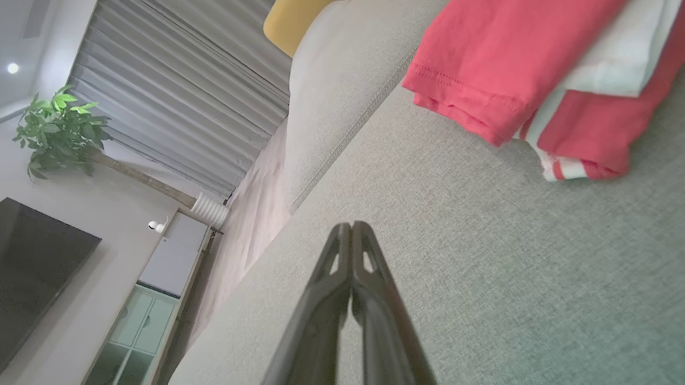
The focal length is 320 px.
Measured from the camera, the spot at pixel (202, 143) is 393 centimeters away.
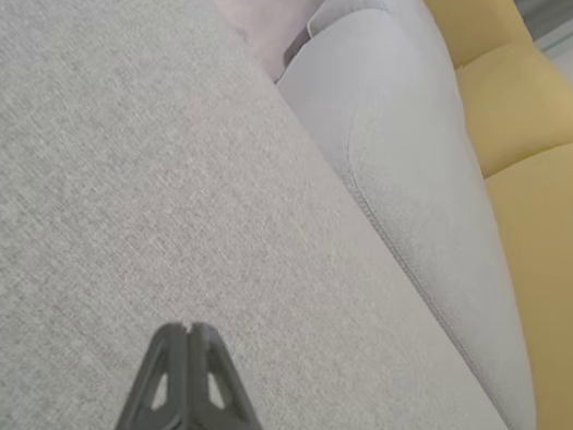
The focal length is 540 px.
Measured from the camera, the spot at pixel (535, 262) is 127 centimeters away.
